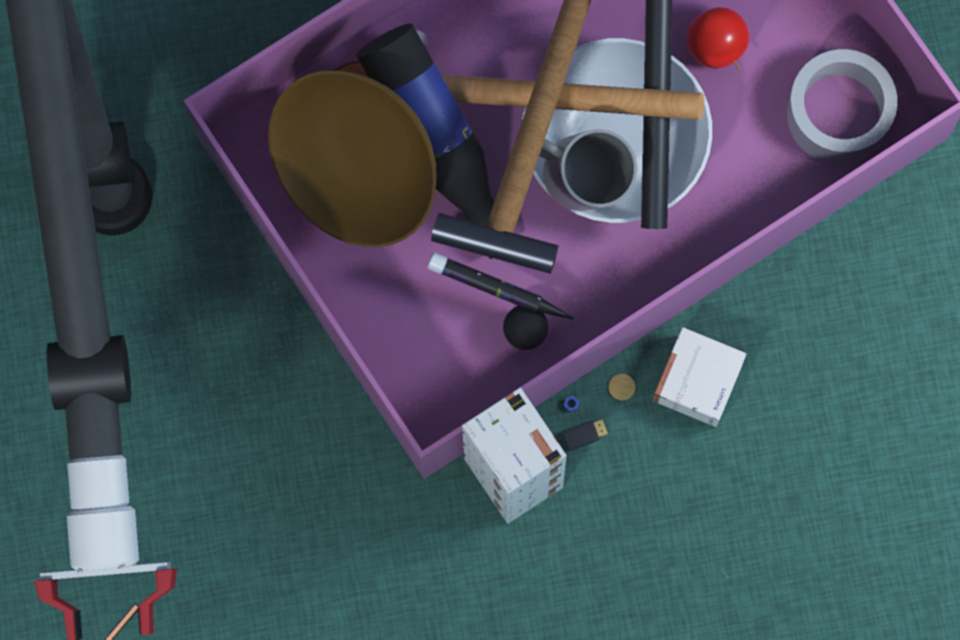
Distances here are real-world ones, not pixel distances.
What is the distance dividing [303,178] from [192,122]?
0.385ft

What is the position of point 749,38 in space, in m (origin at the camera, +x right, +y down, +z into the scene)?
(0.256, -0.268, 3.130)

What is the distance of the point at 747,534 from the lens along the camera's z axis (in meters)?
3.069

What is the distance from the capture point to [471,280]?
305.9cm

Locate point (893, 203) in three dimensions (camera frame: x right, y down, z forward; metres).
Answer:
(0.394, -0.111, 3.133)

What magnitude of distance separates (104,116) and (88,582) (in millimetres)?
454

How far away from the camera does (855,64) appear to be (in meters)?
3.111

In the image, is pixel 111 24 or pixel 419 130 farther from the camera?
pixel 111 24

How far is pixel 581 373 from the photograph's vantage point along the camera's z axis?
121.41 inches

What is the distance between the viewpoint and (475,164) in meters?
3.062

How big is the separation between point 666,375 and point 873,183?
0.276m

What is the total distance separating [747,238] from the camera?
10.248 feet

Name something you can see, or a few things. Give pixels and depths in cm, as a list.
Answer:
- bowl (353, 158): 308.8 cm
- box (514, 455): 289.8 cm

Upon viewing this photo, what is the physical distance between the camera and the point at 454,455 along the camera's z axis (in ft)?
10.058

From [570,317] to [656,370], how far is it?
10.2 centimetres

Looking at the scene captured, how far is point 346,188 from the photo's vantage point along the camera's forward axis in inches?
121.95
